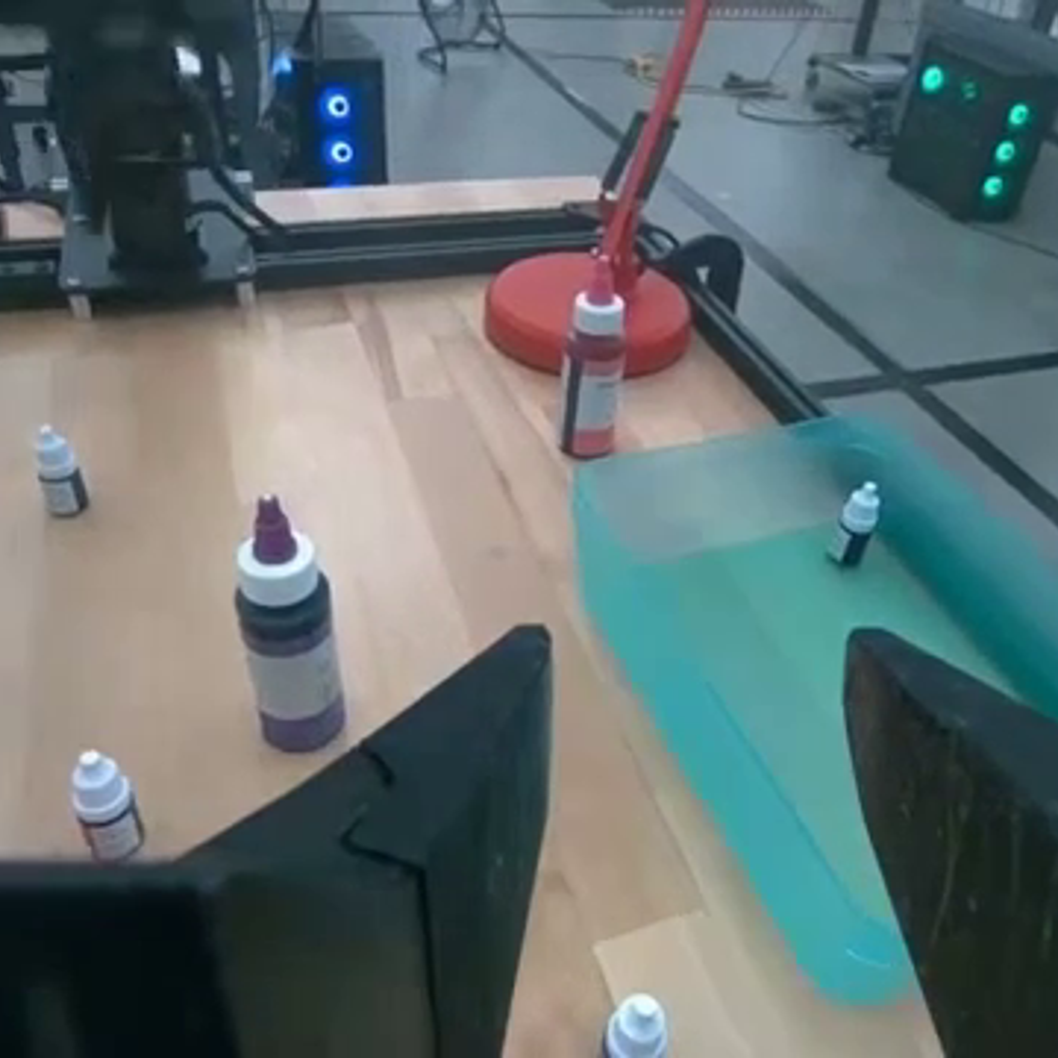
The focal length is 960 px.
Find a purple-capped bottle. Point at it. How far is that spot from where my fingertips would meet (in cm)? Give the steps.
Where the fingertips would meet: at (696, 690), depth: about 10.9 cm
Purple-capped bottle: at (286, 601), depth: about 34.4 cm
Ahead = object depth - fingertip depth = 34.4 - 10.9 = 23.5 cm
Right of the fingertips: about -12.4 cm
Down from the fingertips: about 0.8 cm
Total distance = sqrt(ahead^2 + right^2 + down^2) = sqrt(23.5^2 + (-12.4)^2 + 0.8^2) = 26.6 cm
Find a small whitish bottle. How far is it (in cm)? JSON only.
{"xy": [101, 789], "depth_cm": 33.0}
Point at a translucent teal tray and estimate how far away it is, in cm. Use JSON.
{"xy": [721, 601], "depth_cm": 48.9}
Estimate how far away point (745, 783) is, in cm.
35.0
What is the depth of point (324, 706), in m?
0.39
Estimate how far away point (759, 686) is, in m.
0.45
